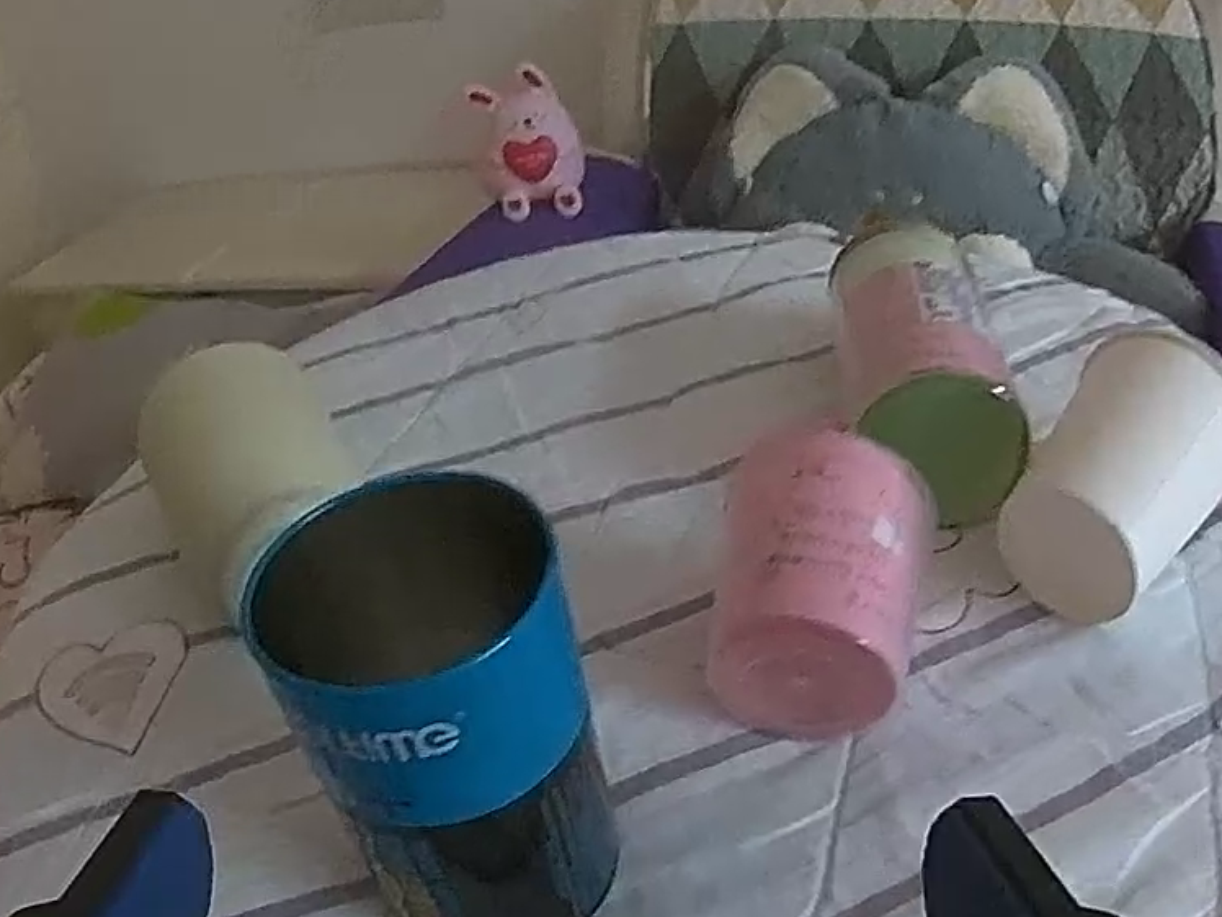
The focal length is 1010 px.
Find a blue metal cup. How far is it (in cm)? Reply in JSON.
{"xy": [412, 633], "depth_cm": 24.0}
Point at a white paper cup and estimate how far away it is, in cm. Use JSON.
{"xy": [1147, 448], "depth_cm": 27.6}
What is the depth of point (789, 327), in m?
0.474
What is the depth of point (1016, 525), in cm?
29.6
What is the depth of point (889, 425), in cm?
32.7
